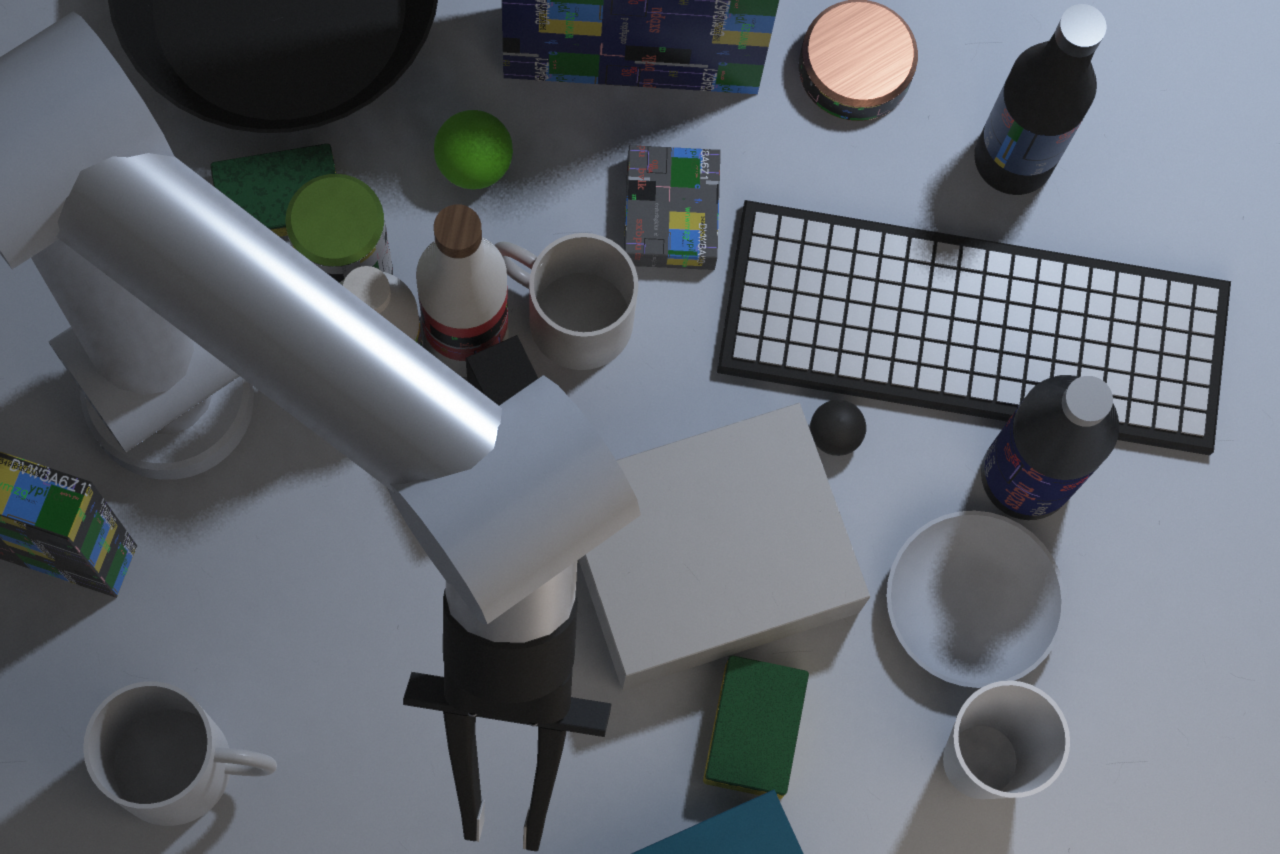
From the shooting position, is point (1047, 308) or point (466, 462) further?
point (1047, 308)

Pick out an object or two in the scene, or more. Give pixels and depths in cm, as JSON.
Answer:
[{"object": "bottle", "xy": [1050, 446], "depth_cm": 158.1}, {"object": "mug", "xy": [163, 754], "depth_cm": 165.2}]

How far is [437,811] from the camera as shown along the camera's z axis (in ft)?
5.43

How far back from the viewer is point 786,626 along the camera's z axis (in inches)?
64.88

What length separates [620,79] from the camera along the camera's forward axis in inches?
70.36

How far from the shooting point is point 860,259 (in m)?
1.75

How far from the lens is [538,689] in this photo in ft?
4.24

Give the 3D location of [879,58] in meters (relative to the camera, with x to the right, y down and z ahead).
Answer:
(0.175, -0.269, 1.776)

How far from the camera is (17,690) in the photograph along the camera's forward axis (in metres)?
1.66

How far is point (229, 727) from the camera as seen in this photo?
5.454ft

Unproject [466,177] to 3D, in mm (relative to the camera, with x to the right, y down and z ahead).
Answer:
(-123, -177, 1733)

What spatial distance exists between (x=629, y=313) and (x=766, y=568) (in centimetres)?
19.8

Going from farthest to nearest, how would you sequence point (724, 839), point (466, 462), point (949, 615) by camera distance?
point (949, 615), point (724, 839), point (466, 462)

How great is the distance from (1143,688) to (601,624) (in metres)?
0.38

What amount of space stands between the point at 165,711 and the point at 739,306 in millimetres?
491

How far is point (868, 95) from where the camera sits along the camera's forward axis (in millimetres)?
1768

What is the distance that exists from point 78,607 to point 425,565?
24.0 centimetres
